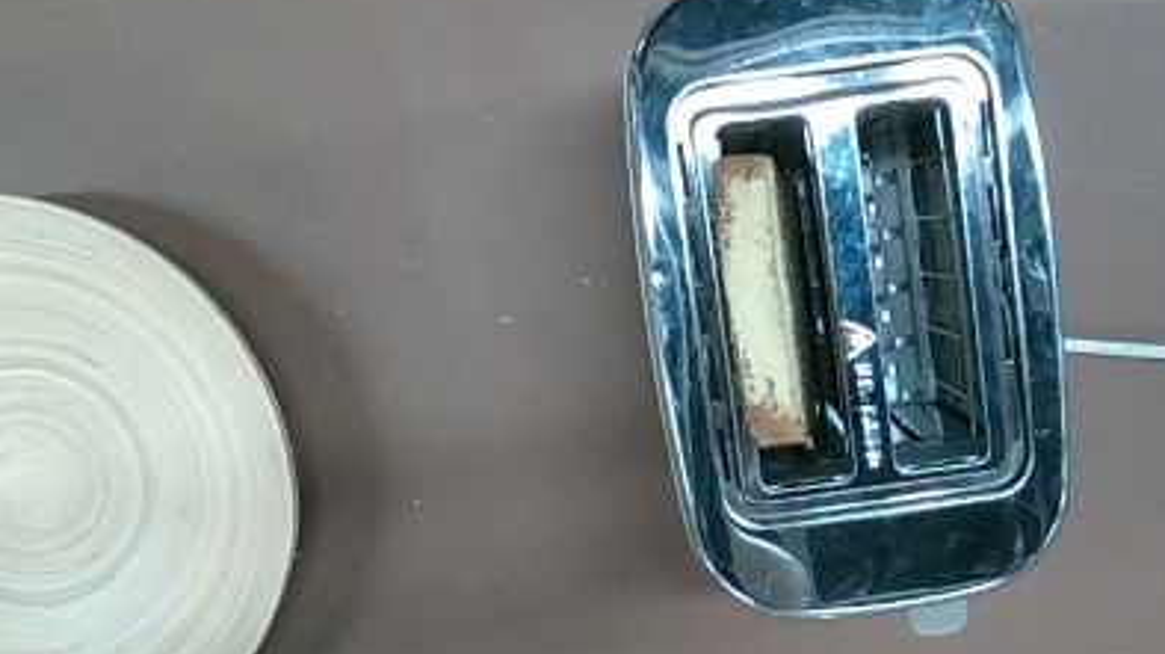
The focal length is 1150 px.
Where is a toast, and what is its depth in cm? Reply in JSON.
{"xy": [761, 300], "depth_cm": 43.6}
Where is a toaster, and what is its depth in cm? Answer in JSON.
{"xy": [1027, 353], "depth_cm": 43.6}
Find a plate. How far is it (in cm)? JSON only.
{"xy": [25, 486], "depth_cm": 60.1}
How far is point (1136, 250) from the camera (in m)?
0.609
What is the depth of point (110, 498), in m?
0.601
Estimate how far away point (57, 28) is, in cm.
58.6
